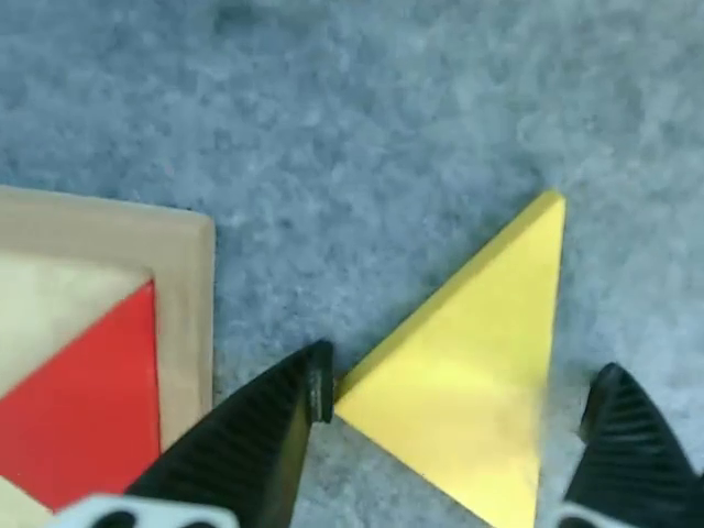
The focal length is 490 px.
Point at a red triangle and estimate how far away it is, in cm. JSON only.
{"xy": [79, 424], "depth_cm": 11.4}
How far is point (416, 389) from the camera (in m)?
0.11
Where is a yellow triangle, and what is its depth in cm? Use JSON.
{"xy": [446, 395], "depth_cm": 11.3}
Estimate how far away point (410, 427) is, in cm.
11.6
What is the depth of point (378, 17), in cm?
8.9
